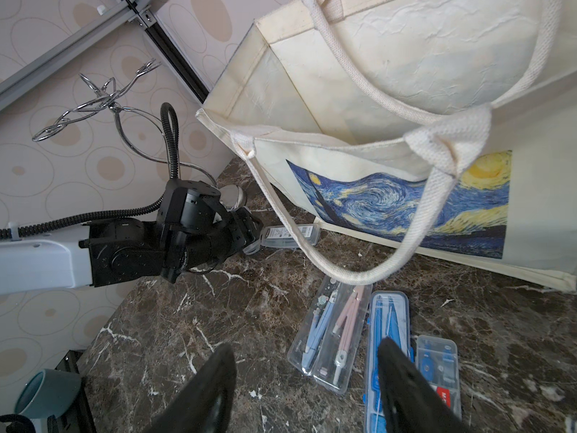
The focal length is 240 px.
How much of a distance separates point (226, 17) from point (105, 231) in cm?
48.1

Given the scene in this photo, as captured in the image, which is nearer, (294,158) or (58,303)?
(294,158)

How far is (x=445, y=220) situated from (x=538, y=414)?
188 mm

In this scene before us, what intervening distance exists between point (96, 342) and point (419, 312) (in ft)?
2.431

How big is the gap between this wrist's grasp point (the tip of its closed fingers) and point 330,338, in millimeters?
261

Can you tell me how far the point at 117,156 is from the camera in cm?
66.8

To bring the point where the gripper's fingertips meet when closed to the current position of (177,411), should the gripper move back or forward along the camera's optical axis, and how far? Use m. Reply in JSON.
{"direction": "back", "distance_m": 0.031}

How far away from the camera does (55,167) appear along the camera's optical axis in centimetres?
59.0

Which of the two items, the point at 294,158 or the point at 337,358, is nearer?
the point at 294,158

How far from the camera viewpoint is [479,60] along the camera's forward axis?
221mm

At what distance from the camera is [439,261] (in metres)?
0.328

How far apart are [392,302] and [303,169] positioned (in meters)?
0.205

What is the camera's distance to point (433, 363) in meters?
0.259

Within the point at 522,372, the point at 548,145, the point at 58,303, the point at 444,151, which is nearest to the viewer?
the point at 444,151

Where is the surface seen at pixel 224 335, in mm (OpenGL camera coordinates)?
(-114, -199, -445)

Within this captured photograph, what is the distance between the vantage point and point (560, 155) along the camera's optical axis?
5.38 inches

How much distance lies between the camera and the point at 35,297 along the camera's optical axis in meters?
0.600

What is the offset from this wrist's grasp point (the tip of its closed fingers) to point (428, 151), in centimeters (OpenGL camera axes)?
(6.3, 8.0, -2.0)

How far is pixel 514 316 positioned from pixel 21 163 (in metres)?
0.895

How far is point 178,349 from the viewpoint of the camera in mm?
482

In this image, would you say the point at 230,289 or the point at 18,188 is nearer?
the point at 230,289

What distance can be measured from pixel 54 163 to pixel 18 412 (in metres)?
0.469

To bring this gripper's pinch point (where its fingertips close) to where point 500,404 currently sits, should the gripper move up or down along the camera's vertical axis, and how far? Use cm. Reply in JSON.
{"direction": "down", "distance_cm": 12.4}

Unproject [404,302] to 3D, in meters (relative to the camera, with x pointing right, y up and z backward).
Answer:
(0.154, -0.105, -0.309)

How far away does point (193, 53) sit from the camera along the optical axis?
0.679 m

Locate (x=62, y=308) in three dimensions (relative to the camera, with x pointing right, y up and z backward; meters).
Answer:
(-0.555, -0.211, -0.639)

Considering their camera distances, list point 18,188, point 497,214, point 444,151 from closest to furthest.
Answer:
1. point 444,151
2. point 497,214
3. point 18,188
